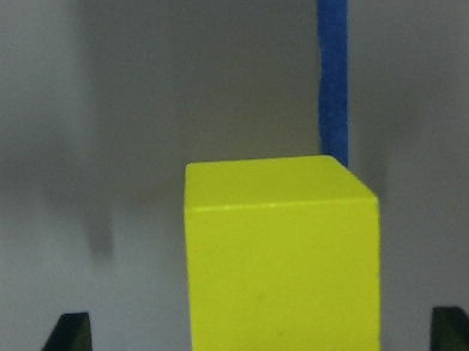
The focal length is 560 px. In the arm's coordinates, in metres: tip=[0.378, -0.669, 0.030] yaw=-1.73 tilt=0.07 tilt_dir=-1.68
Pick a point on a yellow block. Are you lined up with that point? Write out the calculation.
Yellow block: at (284, 277)
Going straight down, the gripper lands at: (257, 322)
Gap right in the picture ≈ 0.005 m
Gap up in the picture ≈ 0.019 m
Picture right, in the arm's axes = (cos(yaw), sin(yaw)) = (cos(-1.73), sin(-1.73)) = (-0.159, -0.987)
Picture up, in the arm's axes = (-sin(yaw), cos(yaw)) = (0.987, -0.159)
Move = gap right · picture right + gap up · picture up = 0.005 · (-0.159, -0.987) + 0.019 · (0.987, -0.159) = (0.018, -0.008) m
Target = tip + move = (0.378, -0.669) + (0.018, -0.008) = (0.396, -0.677) m
Length of the move = √(0.018² + (-0.008)²) = 0.01970 m
Lined up (within 0.02 m)? 0.01970 < 0.02, so yes
